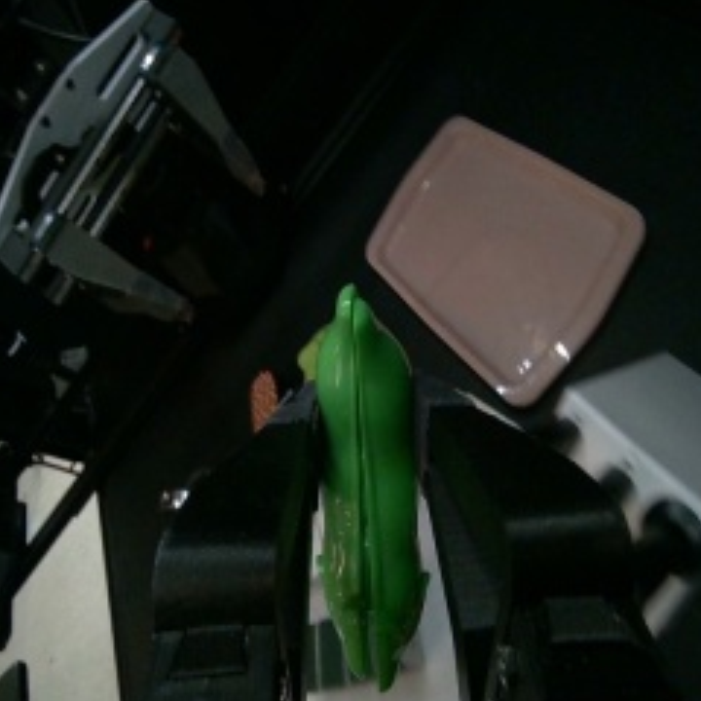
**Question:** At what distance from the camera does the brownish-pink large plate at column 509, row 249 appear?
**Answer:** Roughly 16.4 inches from the viewpoint.

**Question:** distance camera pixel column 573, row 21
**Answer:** Approximately 18.5 inches.

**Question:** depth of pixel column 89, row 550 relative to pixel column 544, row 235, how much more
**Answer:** 8.5 inches behind.

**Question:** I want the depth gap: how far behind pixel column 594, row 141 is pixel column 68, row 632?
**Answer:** Close to 6.8 inches.

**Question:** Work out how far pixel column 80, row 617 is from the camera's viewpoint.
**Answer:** Close to 23.0 inches.

